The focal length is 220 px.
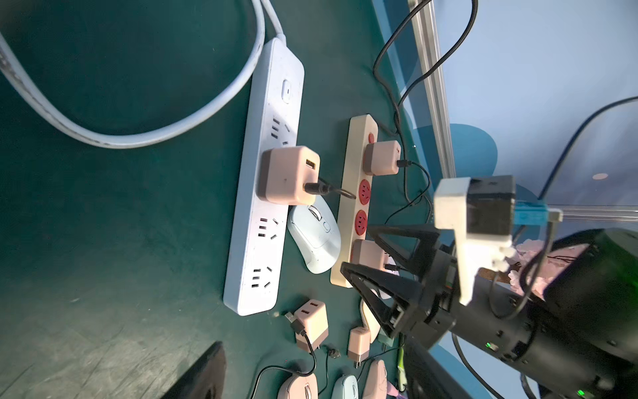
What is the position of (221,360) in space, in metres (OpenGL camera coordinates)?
(-0.037, -0.053, -0.088)

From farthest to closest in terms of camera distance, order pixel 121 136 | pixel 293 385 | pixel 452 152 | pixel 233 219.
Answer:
pixel 452 152 > pixel 293 385 > pixel 233 219 > pixel 121 136

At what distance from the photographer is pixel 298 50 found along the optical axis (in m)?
0.25

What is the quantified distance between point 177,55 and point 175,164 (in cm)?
7.2

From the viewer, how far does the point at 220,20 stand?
0.18 meters

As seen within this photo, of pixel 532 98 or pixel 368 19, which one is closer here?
pixel 368 19

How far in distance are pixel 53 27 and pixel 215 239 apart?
0.466ft

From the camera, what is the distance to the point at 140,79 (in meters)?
0.14

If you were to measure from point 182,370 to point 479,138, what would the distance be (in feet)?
2.39

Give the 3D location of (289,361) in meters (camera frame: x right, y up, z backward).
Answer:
(-0.031, -0.166, -0.274)

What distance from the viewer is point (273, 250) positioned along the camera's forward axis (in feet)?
0.68

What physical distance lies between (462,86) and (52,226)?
0.63 m

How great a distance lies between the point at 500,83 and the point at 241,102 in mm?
530

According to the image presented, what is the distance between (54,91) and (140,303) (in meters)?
0.12

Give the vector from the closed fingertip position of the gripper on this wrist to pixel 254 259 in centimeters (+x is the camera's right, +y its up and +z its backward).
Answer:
(-5.2, 1.6, -9.6)

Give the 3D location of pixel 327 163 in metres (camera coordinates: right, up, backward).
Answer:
(0.018, 0.069, -0.308)

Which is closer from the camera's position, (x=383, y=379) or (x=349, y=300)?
(x=349, y=300)

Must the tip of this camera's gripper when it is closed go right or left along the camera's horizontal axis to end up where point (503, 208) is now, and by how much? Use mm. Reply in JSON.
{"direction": "right", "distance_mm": 112}

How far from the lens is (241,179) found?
199 mm

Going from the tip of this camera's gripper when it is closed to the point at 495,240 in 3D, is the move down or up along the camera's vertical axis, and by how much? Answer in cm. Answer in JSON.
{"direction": "up", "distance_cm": 3.7}

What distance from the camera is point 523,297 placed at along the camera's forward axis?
7.27 inches

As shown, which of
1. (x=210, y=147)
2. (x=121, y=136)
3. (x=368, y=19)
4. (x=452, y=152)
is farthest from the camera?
(x=452, y=152)

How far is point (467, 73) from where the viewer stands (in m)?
0.45

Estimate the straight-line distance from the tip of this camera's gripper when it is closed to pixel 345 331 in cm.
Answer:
31.9

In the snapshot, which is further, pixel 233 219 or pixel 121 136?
pixel 233 219

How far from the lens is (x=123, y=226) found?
0.14m

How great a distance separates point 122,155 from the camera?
0.457 feet
